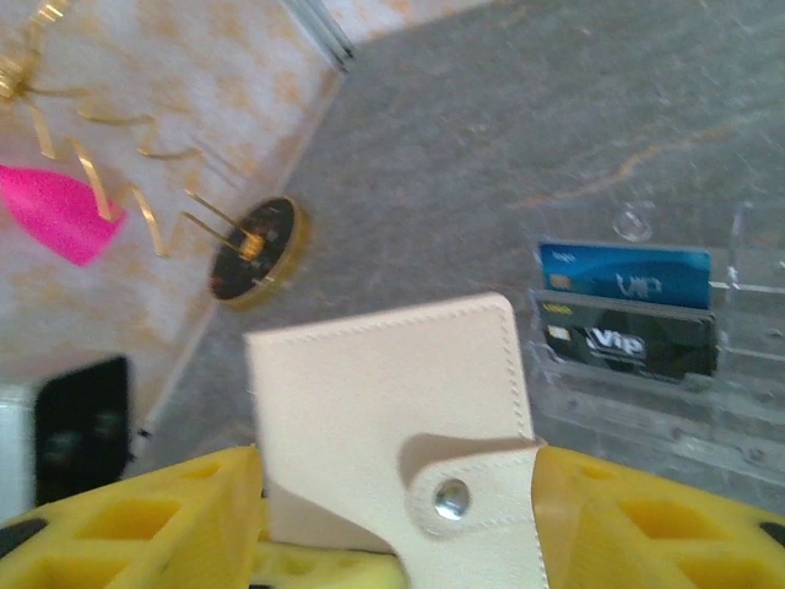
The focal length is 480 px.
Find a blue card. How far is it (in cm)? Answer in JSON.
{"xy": [647, 275], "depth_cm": 24.5}
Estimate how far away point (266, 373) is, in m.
0.133
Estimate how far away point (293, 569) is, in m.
0.127
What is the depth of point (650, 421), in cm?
28.3
